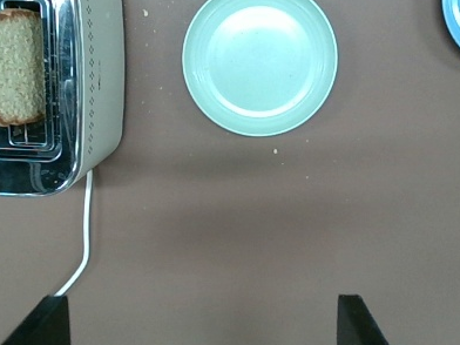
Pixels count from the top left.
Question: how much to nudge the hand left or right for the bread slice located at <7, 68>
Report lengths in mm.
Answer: 195 mm to the left

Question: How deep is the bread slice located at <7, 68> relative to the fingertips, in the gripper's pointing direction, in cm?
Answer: 25.5 cm

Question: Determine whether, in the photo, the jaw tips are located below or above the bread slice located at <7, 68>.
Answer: below

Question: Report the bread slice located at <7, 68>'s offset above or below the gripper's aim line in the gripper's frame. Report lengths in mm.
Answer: 99 mm up

